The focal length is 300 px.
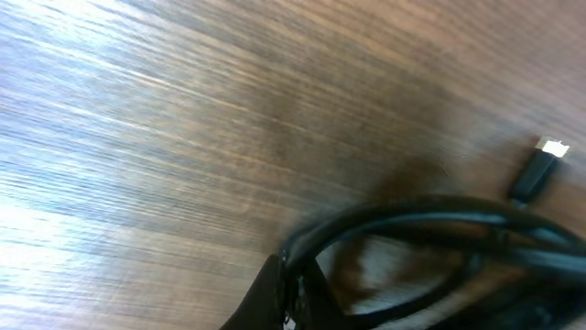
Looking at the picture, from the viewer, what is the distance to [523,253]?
136mm

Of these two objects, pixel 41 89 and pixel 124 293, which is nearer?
pixel 41 89

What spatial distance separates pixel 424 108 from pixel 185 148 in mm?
85

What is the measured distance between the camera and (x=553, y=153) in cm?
12.5

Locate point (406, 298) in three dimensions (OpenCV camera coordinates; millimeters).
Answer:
(52, 61, 135)

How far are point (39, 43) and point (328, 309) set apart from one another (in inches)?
3.92

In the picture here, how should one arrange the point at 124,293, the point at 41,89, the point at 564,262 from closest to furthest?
the point at 41,89, the point at 124,293, the point at 564,262

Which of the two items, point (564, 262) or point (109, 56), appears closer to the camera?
point (109, 56)

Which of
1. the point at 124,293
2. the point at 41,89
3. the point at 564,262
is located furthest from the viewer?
the point at 564,262

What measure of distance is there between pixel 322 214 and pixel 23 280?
0.102 m

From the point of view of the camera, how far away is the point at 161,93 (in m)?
0.089

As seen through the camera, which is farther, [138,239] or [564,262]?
[564,262]

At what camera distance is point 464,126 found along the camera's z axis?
0.375 feet

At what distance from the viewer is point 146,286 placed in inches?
4.15

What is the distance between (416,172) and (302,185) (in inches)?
1.79

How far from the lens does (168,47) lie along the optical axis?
0.086m

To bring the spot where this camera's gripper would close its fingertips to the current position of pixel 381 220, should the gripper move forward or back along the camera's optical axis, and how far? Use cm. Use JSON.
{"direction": "forward", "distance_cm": 2.1}

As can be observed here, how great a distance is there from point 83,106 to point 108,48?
1.8 cm

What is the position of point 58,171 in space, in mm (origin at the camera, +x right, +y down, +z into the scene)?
(-71, 2, 89)

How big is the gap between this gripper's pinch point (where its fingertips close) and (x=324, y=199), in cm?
2.9

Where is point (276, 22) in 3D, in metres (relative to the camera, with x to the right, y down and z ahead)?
(-0.005, -0.044, 0.090)

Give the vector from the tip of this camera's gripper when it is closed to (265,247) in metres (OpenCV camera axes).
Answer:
(-0.009, -0.003, 0.016)

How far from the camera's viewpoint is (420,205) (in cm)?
11.8

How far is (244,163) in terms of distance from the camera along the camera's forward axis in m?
0.100

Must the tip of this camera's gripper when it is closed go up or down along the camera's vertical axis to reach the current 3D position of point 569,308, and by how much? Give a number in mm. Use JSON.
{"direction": "down", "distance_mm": 38}

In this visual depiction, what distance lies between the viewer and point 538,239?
13.4 cm

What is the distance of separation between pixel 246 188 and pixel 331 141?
0.111ft
